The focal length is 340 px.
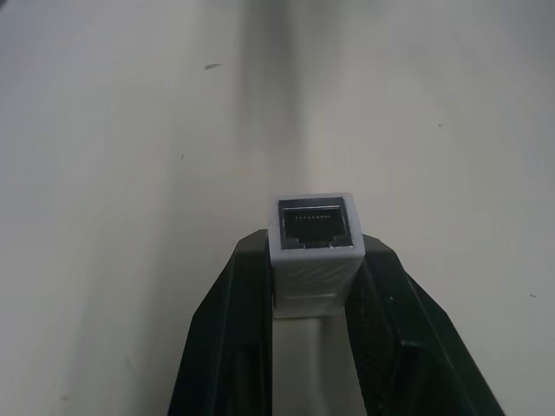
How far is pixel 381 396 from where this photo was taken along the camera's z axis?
0.213 feet

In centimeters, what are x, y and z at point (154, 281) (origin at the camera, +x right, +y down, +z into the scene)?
(-3.7, 2.2, 10.2)

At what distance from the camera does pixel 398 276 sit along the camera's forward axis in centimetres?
7.0

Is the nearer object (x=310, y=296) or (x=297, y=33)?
(x=310, y=296)

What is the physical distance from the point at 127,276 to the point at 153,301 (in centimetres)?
1.2

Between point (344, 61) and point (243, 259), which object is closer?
point (243, 259)

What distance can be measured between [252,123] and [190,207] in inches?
1.69

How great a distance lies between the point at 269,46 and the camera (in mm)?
155

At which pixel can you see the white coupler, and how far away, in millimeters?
[316,244], 74 millimeters

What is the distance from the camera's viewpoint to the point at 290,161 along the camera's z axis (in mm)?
125

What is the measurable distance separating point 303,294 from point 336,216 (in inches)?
0.84

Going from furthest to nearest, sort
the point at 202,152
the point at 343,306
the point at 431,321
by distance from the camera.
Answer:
the point at 202,152
the point at 343,306
the point at 431,321

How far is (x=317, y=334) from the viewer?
92 millimetres

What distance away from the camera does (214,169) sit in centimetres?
12.3

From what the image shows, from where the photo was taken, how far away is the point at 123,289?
100mm

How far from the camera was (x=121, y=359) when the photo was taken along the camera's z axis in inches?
3.60

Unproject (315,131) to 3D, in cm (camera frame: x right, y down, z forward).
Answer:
(1.5, -3.0, 13.2)

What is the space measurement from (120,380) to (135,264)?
0.032m
